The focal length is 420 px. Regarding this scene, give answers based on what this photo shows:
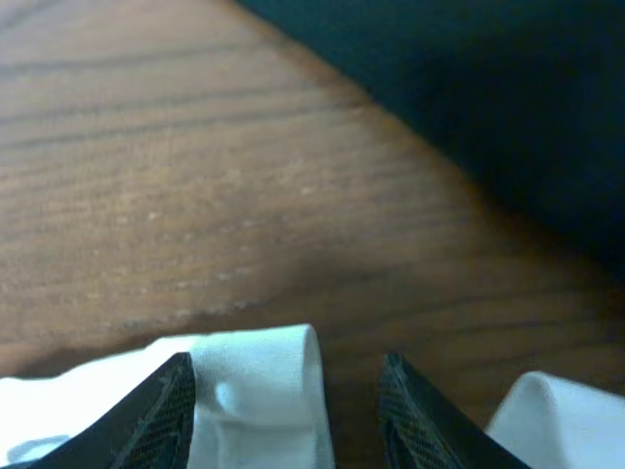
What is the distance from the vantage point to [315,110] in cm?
12.9

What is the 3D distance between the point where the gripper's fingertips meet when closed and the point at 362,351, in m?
0.02

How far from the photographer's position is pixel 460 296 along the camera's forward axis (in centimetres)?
10.5

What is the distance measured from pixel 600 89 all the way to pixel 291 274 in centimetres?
8.5

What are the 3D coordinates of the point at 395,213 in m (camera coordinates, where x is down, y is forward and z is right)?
(-0.006, 0.114, 0.022)

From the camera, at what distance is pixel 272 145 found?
5.00 inches

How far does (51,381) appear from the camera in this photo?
0.10 meters

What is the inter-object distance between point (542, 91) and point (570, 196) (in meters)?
0.03

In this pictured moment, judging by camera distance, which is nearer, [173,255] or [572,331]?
[572,331]

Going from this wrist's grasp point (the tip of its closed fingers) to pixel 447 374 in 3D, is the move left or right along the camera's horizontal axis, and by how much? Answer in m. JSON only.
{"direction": "right", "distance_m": 0.037}

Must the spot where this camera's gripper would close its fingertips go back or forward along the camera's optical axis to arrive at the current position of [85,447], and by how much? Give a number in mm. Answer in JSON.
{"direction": "back", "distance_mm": 40}

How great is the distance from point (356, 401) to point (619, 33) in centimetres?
10.5

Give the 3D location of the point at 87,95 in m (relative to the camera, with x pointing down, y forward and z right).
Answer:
(-0.050, 0.146, -0.081)

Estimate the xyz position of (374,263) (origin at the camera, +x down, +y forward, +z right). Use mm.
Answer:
(8, 110, 16)

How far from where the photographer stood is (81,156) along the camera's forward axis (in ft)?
0.45

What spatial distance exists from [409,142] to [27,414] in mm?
119

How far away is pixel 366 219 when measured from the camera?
0.376ft

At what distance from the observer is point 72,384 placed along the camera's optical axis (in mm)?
96

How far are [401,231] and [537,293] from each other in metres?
0.03

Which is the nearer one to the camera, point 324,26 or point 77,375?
point 77,375

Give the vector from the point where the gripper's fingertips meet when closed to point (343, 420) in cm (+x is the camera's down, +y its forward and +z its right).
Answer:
(0.9, 0.4, 1.3)

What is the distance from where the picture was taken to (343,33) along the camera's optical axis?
0.13 m

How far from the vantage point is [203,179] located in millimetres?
127
